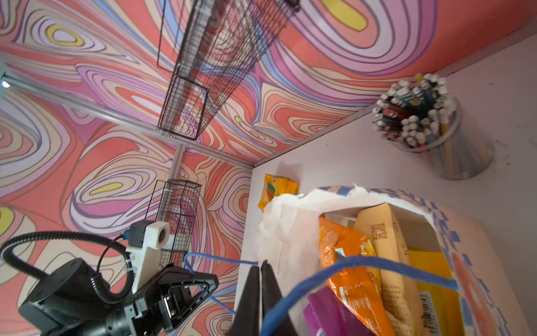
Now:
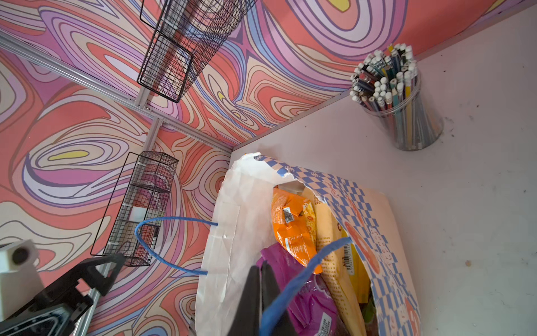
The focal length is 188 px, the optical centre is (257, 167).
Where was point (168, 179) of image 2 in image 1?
[194, 202]
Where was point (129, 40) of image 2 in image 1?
[150, 81]
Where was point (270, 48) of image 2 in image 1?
[283, 73]
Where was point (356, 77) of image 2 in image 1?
[379, 111]
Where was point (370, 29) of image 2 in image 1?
[393, 43]
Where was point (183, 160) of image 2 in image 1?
[207, 181]
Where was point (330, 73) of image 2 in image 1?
[351, 90]
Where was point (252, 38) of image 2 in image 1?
[264, 66]
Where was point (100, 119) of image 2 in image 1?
[131, 151]
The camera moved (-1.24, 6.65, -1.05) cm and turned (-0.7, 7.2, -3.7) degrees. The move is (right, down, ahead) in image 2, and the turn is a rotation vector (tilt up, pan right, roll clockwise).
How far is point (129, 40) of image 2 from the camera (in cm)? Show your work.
Match in image 1: (150, 81)
Lens distortion: small, but non-square pixels can throw off triangulation
Depth by eye ≈ 54.9 cm
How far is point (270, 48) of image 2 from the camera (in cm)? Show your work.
Match in image 1: (283, 73)
Lens distortion: small, but non-square pixels can throw off triangulation
Depth by eye ≈ 50.3 cm
